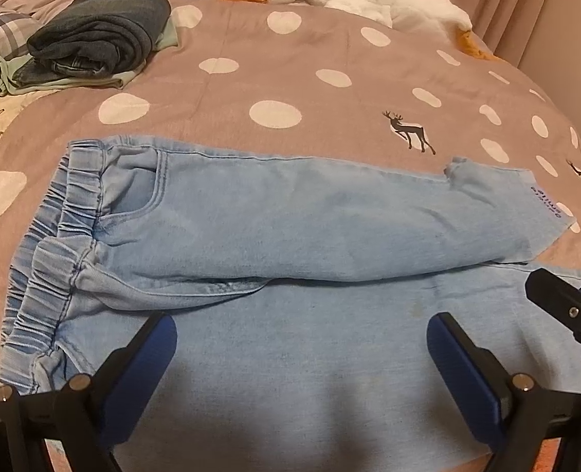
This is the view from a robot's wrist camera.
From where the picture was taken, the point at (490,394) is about 0.062 m away.
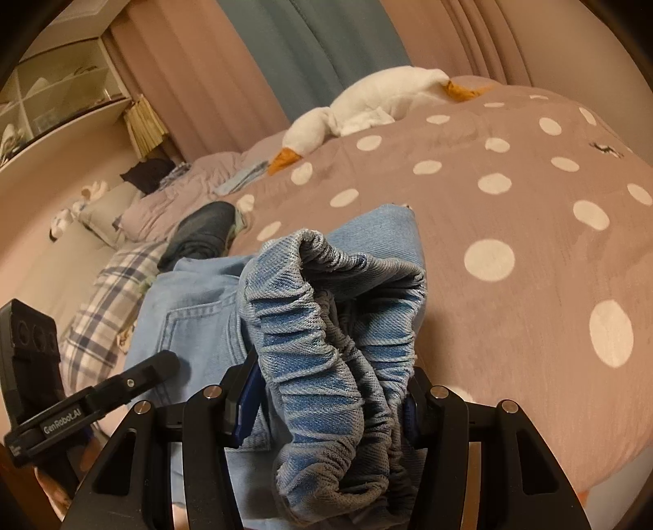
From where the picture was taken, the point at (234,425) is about 0.066 m away.
